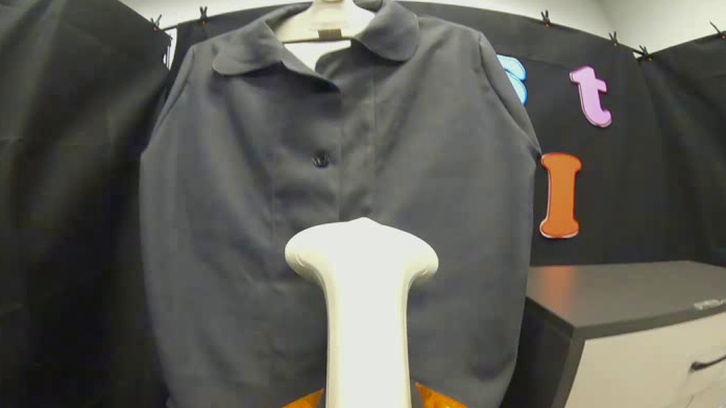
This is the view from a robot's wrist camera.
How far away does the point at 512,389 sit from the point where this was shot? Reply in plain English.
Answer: From where the picture was taken, the point at 512,389 is about 338 mm away.
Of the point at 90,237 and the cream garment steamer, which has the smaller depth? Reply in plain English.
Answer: In this photo, of the point at 90,237 and the cream garment steamer, the one closer to the camera is the cream garment steamer.
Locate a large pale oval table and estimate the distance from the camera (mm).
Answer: There isn't a large pale oval table in this view.
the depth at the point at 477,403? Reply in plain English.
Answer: Measured from the camera, the point at 477,403 is 289 mm away.
